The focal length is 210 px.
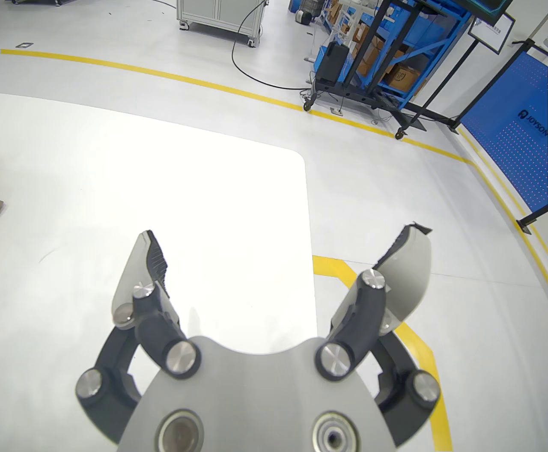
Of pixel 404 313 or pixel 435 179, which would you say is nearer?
pixel 404 313

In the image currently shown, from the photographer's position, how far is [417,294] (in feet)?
0.25

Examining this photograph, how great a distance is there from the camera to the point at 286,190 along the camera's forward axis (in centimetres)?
37.9

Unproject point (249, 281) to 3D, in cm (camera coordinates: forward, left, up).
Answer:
(27.7, 2.5, -8.8)

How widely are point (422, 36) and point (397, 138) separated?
1181mm

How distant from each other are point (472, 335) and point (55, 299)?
1.63m

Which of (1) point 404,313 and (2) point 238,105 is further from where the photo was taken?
(2) point 238,105

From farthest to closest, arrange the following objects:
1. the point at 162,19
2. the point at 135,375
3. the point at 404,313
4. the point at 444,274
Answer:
the point at 162,19, the point at 444,274, the point at 135,375, the point at 404,313

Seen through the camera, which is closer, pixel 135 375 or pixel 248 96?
pixel 135 375

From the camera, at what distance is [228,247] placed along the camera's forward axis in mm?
296

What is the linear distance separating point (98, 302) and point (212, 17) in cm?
324.6

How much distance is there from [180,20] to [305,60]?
161.9cm

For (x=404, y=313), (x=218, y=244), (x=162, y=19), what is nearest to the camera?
(x=404, y=313)

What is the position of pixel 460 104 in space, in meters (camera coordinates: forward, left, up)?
(2.352, -2.391, 1.380)

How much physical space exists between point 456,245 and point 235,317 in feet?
5.66

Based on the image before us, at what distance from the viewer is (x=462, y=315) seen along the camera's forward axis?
40.95 inches

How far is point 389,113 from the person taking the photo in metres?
2.31

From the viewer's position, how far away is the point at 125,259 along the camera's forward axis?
0.835ft

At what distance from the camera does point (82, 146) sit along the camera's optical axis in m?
0.32

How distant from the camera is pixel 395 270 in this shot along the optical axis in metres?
0.08

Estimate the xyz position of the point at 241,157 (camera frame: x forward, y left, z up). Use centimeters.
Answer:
(39.7, 5.3, 11.3)

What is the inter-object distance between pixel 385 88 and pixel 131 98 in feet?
8.69

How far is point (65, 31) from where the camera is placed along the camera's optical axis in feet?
5.91
